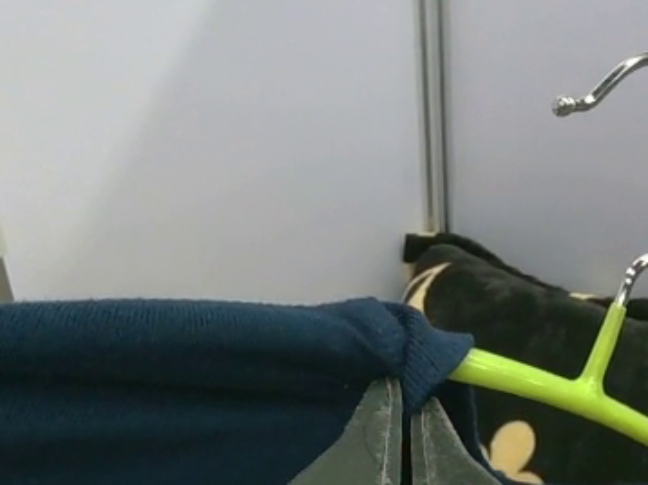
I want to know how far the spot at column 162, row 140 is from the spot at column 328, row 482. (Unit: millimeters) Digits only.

625

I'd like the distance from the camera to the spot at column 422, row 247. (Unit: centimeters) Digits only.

90.5

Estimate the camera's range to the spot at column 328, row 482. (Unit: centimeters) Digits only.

8.9

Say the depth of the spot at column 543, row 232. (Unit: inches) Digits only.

33.0

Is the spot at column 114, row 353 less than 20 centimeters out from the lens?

yes

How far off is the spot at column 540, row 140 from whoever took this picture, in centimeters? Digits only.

80.4

